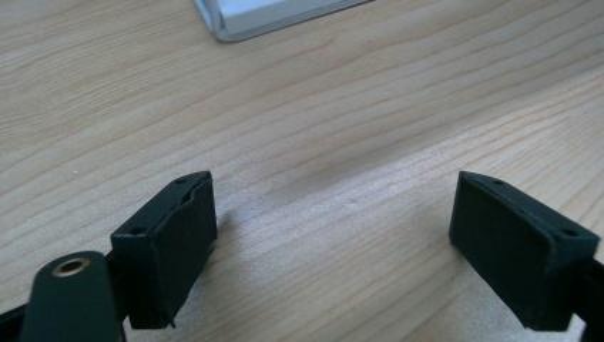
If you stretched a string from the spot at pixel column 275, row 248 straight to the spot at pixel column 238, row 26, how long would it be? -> Roughly 0.101 m in a straight line.
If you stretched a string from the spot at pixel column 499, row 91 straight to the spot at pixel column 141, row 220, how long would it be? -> Roughly 0.145 m in a straight line.
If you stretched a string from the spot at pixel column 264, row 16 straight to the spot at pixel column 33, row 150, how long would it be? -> Roughly 0.111 m in a straight line.
